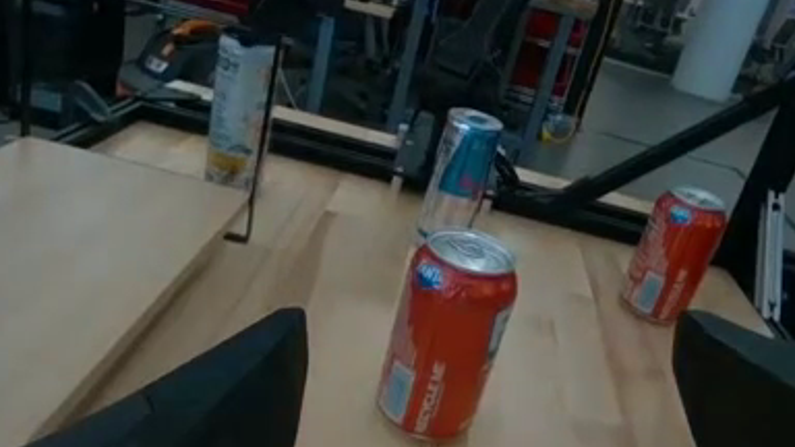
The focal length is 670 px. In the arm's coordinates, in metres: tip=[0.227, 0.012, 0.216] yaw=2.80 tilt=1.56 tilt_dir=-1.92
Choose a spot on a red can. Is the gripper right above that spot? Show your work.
Red can: at (460, 294)
Where the gripper would land: below the image
Offset right in the image ≈ 0.025 m
Offset up in the image ≈ 0.235 m
Image right, in the arm's axes = (cos(yaw), sin(yaw)) = (cos(2.80), sin(2.80)) = (-0.942, 0.335)
Image up, in the arm's axes = (-sin(yaw), cos(yaw)) = (-0.335, -0.942)
Move = offset right × image right + offset up × image up = 0.025 × (-0.942, 0.335) + 0.235 × (-0.335, -0.942) = (-0.102, -0.213) m
Goal = tip + move = (0.227, 0.012) + (-0.102, -0.213) = (0.125, -0.201) m
Length of the move = √((-0.102)² + (-0.213)²) = 0.236 m
Lined up (within 0.02 m)? 0.236 ≥ 0.02, so no
